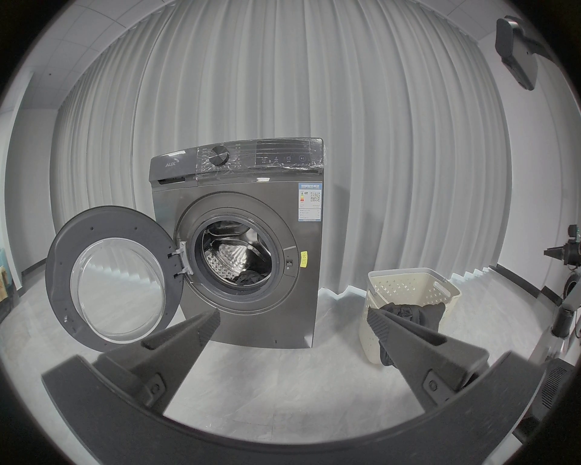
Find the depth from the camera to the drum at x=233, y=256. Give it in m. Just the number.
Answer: 0.817
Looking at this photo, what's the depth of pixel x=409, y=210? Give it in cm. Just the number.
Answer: 82.3
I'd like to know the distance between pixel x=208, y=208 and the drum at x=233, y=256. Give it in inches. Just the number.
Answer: 16.1
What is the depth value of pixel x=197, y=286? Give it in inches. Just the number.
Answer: 21.5
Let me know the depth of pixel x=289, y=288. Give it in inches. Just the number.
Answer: 20.8
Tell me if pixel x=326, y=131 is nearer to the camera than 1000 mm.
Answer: yes
